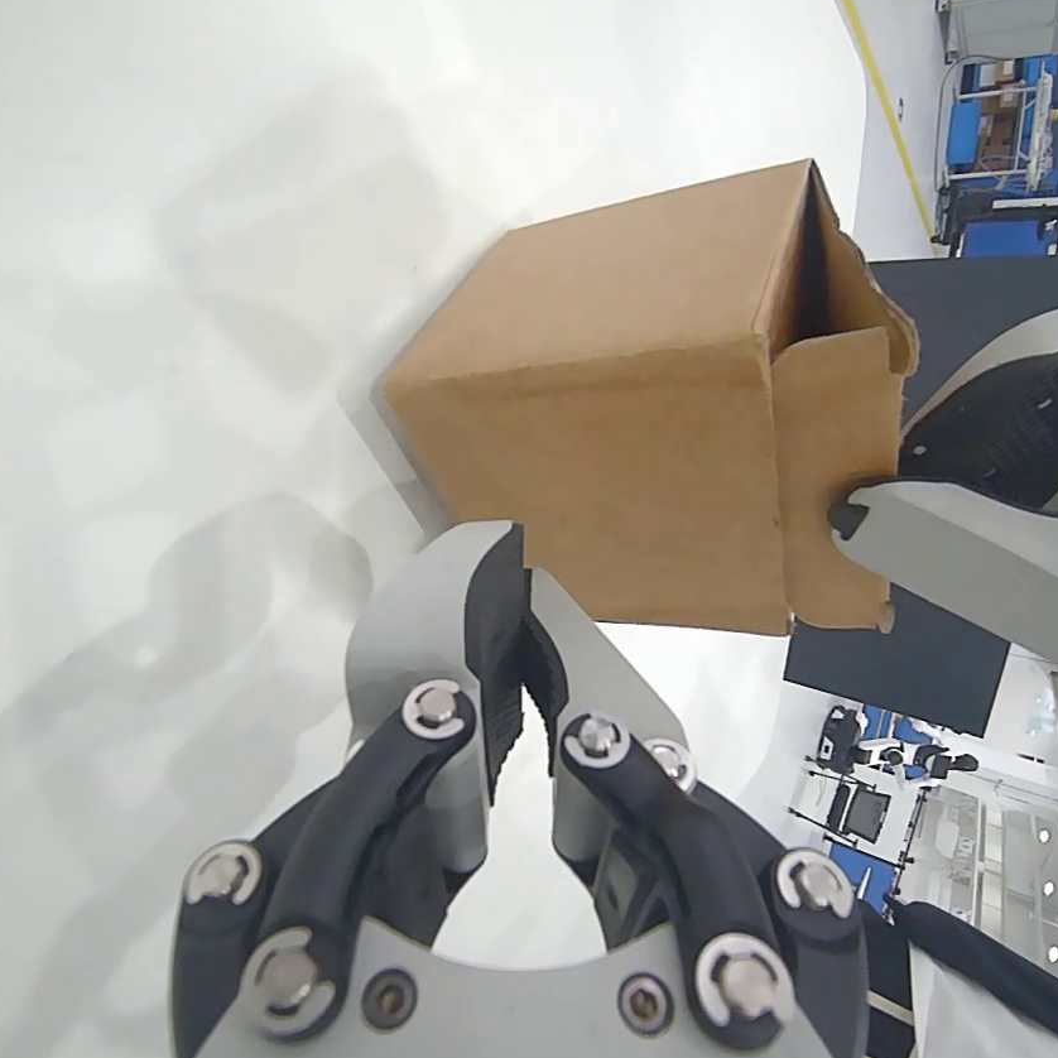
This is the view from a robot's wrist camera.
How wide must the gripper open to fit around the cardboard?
10.1 centimetres.

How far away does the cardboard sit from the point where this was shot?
10.9 centimetres.

